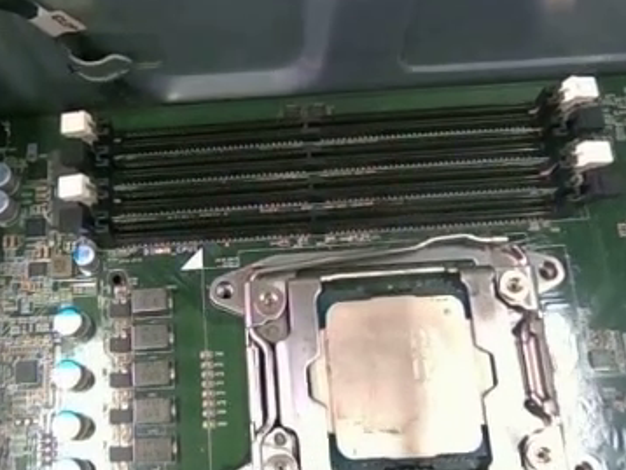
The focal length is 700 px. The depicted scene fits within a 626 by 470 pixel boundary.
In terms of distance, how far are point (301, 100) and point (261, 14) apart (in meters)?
0.040

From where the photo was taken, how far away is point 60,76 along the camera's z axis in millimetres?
202

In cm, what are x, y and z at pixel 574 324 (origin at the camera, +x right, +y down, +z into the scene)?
(7.5, 2.6, 20.8)

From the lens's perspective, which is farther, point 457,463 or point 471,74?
point 471,74

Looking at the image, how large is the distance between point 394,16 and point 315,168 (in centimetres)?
5.0

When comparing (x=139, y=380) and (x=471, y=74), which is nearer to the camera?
(x=139, y=380)

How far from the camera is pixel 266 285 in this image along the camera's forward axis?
20.2 cm

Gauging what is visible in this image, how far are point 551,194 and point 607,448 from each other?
0.242 ft

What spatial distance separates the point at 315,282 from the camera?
0.661ft

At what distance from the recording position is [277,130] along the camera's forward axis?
0.217m

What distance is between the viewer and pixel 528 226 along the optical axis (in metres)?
0.216

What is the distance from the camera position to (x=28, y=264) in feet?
0.668

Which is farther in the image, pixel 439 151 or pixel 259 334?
pixel 439 151

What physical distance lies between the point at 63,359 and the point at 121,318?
20mm

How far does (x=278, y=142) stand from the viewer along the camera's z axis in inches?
8.58

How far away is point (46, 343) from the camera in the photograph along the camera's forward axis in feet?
0.646

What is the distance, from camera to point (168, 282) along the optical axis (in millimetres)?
204

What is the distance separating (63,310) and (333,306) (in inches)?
3.04

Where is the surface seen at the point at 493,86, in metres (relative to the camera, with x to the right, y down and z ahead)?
(0.057, -0.047, 0.227)

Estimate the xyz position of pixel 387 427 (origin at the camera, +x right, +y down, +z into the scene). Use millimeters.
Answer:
(20, 52, 188)

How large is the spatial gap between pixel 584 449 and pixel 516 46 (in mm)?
118
